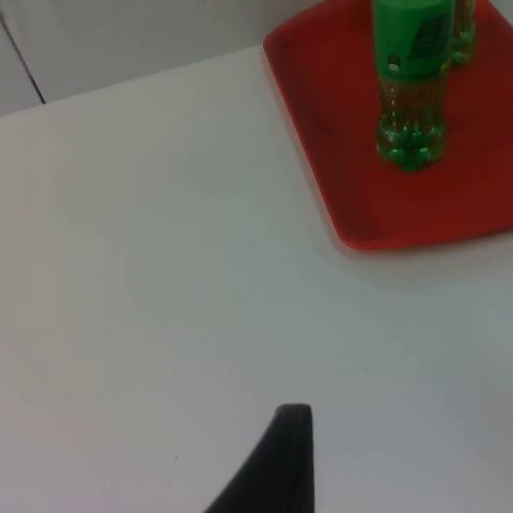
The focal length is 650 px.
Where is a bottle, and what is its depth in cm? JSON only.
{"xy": [413, 29], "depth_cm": 47.4}
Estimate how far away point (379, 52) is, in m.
0.509
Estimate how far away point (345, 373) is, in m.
0.463
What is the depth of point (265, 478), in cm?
8.7
